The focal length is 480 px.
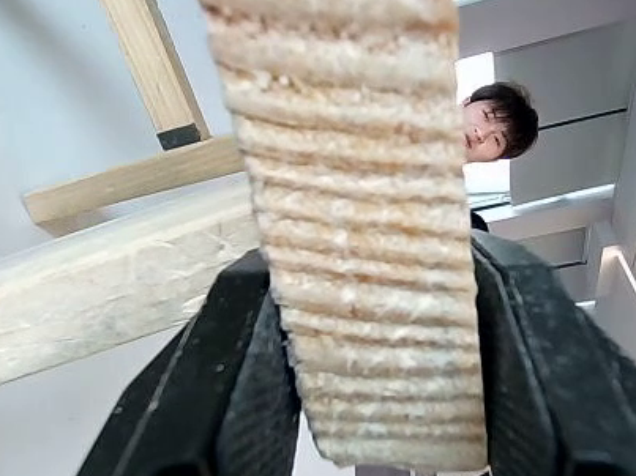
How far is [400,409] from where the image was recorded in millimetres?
72

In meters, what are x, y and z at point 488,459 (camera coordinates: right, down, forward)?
(0.026, 0.034, 0.072)

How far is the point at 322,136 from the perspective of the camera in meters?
0.06

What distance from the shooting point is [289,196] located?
63mm

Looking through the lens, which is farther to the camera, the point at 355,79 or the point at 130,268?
the point at 130,268

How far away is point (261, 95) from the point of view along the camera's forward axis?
0.198 feet

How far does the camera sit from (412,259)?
6.3 cm

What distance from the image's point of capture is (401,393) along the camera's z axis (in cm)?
7.0

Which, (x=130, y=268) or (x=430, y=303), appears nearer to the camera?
(x=430, y=303)

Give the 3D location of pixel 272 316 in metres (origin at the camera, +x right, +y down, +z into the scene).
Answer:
(-0.006, 0.011, 0.070)

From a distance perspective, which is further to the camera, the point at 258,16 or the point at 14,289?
the point at 14,289

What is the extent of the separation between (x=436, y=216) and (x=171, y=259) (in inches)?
2.55

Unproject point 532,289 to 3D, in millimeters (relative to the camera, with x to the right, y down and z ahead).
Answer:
(30, 7, 64)

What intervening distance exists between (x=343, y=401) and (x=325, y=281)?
0.02 m

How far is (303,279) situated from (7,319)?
0.274 ft

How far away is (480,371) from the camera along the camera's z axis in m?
0.07

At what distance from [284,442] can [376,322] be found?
24 mm

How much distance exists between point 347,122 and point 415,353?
3.4cm

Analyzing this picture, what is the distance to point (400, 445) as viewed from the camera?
0.07m

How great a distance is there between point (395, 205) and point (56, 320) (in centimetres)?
8.8

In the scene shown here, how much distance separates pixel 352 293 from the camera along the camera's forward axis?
6.6cm
